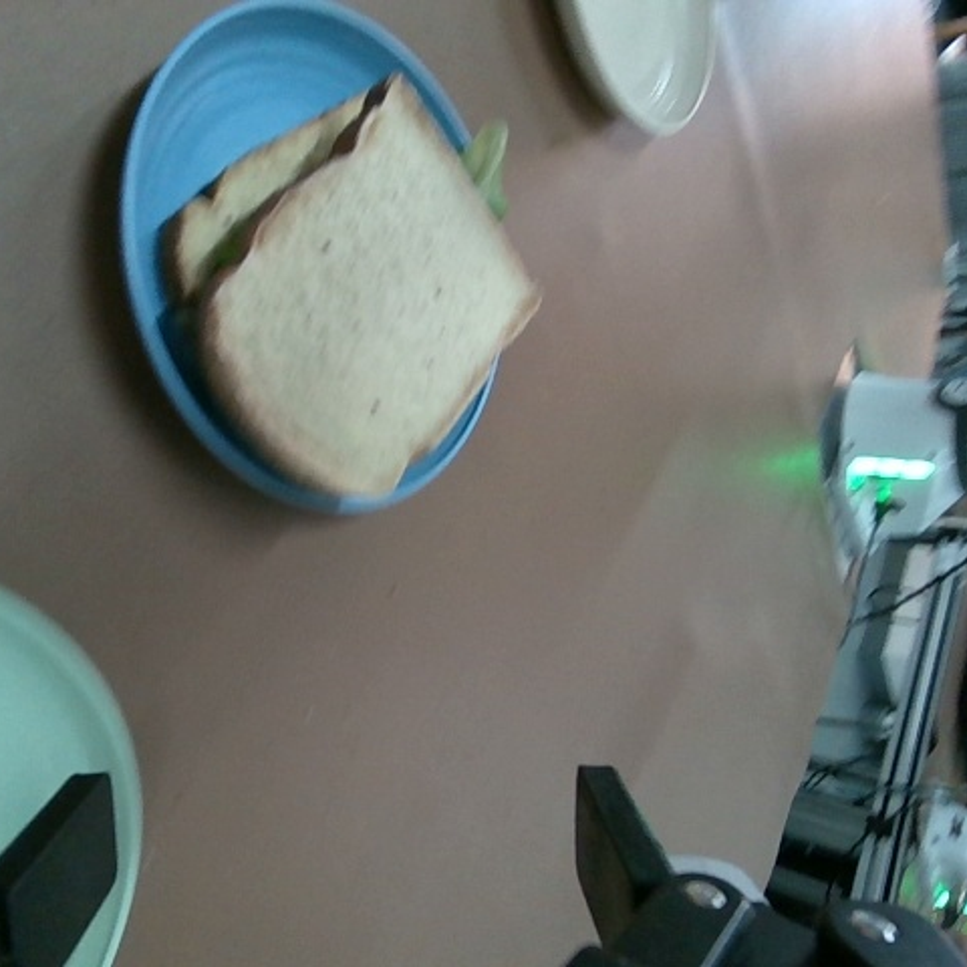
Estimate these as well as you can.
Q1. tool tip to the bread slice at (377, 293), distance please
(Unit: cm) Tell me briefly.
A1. It's 21.4 cm.

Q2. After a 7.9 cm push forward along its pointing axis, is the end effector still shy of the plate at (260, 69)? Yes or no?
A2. yes

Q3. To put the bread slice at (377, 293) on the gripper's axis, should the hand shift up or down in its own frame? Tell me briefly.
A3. It's up.

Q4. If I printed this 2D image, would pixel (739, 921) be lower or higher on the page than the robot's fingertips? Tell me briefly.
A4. Pixel (739, 921) is lower in the 2D image.

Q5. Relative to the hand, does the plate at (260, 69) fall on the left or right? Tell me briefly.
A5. Looks like left.

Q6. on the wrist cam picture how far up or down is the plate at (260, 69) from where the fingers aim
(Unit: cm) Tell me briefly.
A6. The plate at (260, 69) is 21.7 cm up.

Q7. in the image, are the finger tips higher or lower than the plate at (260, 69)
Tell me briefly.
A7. In the image, the finger tips appear lower than the plate at (260, 69).

